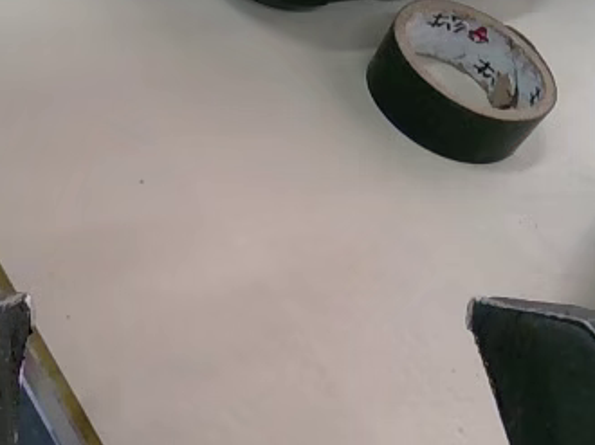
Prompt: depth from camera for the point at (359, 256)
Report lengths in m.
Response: It's roughly 0.184 m from the lens.

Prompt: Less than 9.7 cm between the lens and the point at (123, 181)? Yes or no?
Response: No

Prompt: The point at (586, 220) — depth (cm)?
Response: Around 22.6 cm.

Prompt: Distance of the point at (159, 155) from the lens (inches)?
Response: Estimated at 7.1 in.

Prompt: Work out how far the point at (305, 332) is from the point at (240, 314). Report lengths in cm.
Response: roughly 1.6 cm

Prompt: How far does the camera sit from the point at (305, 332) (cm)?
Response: Around 16.3 cm.

